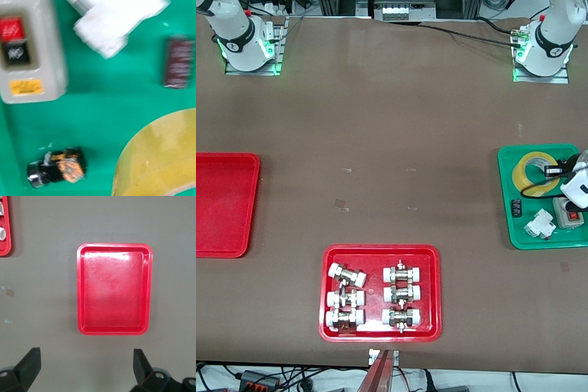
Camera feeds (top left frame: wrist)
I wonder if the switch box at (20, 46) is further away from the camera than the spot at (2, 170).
Nope

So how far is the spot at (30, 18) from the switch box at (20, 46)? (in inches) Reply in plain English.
The direct distance between the spot at (30, 18) and the switch box at (20, 46) works out to 1.0 inches.

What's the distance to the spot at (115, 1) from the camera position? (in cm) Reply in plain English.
The distance from the camera to the spot at (115, 1) is 26.2 centimetres.

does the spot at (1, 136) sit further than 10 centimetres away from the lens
Yep

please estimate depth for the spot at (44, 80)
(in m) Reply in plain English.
The distance between the lens and the spot at (44, 80) is 0.282 metres.

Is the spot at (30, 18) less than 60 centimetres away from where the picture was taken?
Yep

